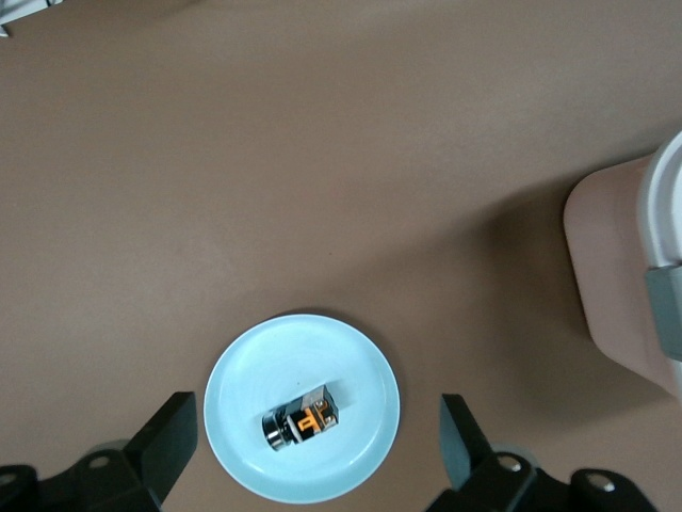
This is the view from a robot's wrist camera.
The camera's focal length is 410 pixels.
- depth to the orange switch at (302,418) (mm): 372
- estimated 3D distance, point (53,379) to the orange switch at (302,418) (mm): 242
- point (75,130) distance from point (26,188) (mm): 70
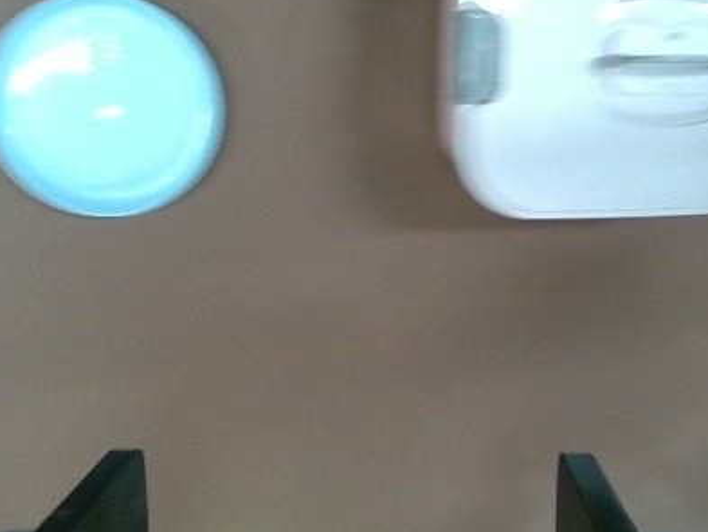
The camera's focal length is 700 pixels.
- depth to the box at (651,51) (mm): 504
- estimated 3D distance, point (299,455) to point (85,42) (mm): 431
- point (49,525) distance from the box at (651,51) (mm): 512
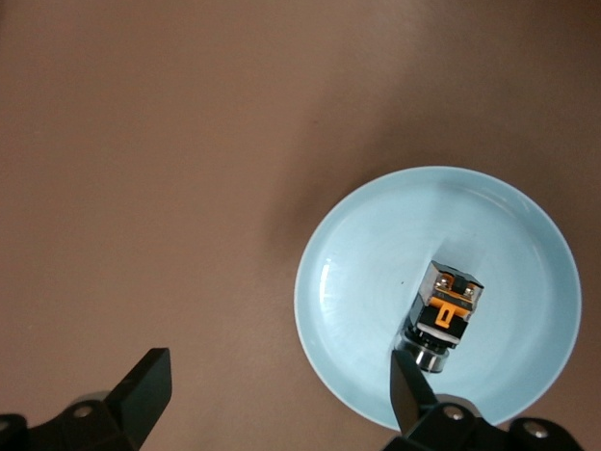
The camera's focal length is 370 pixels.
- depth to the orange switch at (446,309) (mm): 229
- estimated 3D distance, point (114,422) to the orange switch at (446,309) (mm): 191
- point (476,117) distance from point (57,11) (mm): 320
